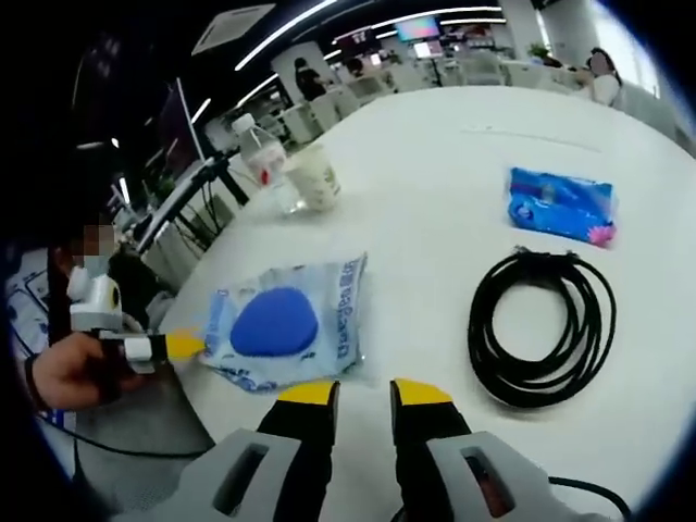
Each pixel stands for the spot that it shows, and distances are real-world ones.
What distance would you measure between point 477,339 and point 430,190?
0.640 feet

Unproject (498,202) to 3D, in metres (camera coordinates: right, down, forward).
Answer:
(0.152, -0.074, 0.208)

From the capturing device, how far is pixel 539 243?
0.161 meters

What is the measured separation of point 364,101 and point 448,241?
3.027 meters

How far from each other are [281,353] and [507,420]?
18.4 centimetres

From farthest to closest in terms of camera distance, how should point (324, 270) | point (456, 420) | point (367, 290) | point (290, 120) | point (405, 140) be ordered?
1. point (290, 120)
2. point (405, 140)
3. point (324, 270)
4. point (367, 290)
5. point (456, 420)

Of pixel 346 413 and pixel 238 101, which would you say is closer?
pixel 346 413

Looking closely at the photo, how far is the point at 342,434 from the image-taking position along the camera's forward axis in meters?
0.134

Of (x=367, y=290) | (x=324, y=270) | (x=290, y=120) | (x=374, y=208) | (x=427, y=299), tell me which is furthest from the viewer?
(x=290, y=120)

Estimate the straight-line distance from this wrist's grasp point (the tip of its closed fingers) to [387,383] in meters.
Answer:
0.032

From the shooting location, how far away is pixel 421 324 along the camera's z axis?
0.545 feet

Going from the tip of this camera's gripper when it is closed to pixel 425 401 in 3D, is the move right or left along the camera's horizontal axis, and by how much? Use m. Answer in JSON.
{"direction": "right", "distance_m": 0.017}

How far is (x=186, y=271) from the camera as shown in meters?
1.339

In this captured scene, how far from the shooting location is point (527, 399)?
9.3 cm

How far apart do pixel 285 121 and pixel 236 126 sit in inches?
155.32

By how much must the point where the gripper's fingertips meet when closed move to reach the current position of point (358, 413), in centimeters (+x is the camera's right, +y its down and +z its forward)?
(-1.1, 4.5, 1.3)

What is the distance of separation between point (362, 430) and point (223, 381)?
166 millimetres

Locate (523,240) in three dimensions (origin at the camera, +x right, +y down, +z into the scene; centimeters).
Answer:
(15.1, -2.8, 17.0)

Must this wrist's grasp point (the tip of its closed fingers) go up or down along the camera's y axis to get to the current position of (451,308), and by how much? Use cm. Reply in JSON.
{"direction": "up", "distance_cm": 2.7}

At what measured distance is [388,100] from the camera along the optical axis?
0.728 m

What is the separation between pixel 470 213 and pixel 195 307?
1.387 ft

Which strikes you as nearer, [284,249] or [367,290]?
[367,290]

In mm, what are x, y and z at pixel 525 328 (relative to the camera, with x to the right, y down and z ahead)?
(119, 41, 128)

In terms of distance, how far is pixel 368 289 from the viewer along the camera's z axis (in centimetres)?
20.5

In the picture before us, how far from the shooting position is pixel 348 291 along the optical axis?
18.3cm

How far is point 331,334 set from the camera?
0.181 m

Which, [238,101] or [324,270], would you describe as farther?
[238,101]
